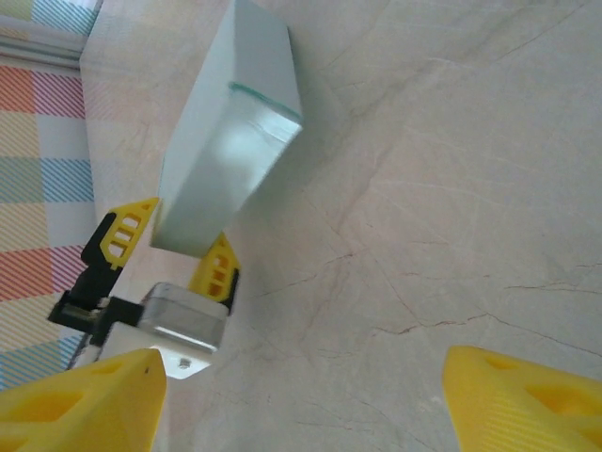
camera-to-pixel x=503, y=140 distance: 15.6 cm
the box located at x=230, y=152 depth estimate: 20.4 cm
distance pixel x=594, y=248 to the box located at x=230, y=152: 16.9 cm
